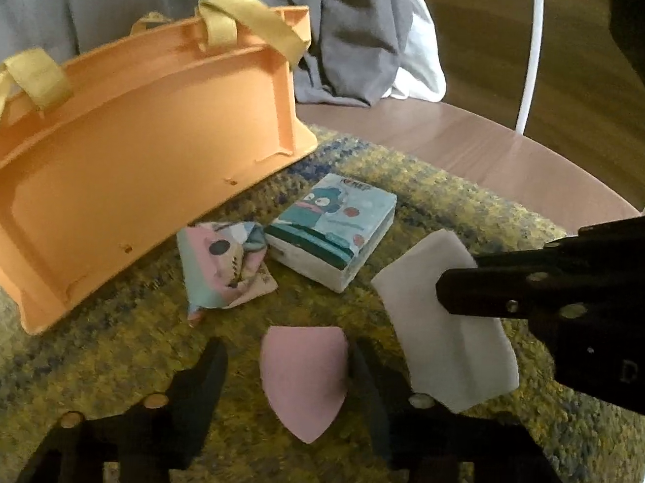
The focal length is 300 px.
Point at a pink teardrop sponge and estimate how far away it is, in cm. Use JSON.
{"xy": [304, 383], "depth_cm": 10.9}
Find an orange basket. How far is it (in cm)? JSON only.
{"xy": [119, 169], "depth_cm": 15.8}
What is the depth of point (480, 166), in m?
0.261
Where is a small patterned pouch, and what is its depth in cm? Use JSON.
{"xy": [225, 267], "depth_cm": 14.8}
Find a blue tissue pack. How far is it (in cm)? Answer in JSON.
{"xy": [334, 228], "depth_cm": 16.1}
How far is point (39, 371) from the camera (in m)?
0.138
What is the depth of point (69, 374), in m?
0.138
